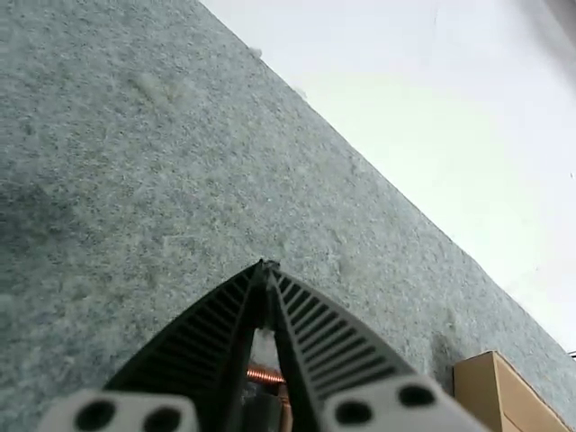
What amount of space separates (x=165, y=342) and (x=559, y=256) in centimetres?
60.7

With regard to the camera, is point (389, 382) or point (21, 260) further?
point (21, 260)

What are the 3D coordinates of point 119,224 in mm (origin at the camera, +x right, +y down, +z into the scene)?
(-89, 4, 217)

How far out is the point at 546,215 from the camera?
1.682ft

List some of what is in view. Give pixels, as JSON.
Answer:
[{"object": "box", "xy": [504, 396]}]

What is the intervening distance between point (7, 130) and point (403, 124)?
0.381 meters

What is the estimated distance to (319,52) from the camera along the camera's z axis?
425 millimetres

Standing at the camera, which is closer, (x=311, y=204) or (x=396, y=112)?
(x=311, y=204)

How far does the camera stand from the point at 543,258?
55.9cm

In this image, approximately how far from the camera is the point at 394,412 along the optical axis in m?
0.069

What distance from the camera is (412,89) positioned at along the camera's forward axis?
43.4cm

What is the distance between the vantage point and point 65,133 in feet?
0.734

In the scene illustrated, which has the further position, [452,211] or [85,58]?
[452,211]

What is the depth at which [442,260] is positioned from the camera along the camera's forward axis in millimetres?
499

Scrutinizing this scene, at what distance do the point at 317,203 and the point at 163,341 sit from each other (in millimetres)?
278

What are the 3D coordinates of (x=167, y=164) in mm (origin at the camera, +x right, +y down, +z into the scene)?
(-77, -34, 263)

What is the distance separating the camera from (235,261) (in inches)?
10.22
